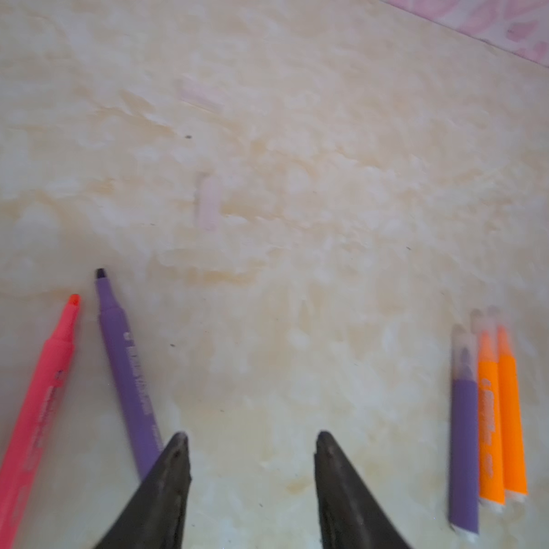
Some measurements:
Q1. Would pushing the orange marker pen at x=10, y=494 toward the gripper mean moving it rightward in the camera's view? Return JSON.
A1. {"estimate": "yes"}

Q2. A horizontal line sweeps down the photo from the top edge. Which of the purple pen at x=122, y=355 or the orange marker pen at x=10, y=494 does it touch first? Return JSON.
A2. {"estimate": "the purple pen"}

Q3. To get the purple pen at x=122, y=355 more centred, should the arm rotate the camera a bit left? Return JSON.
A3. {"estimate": "yes"}

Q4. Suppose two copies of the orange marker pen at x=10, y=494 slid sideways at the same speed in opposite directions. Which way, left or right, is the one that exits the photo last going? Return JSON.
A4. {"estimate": "right"}

